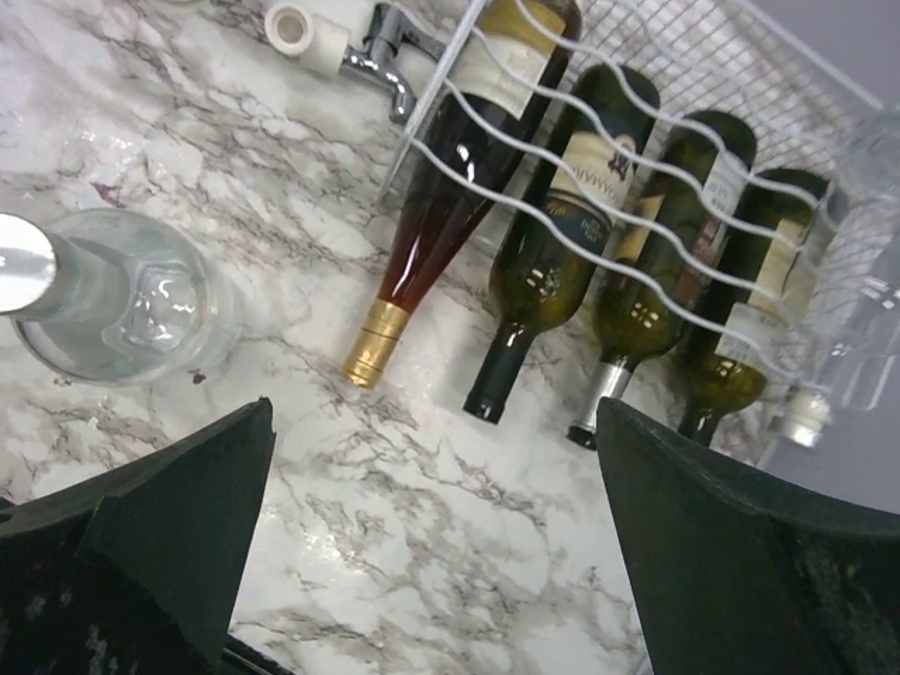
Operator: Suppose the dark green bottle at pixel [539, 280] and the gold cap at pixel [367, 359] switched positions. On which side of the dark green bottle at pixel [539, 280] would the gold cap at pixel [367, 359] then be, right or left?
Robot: right
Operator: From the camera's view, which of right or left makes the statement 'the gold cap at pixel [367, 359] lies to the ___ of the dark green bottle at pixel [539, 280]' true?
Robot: left
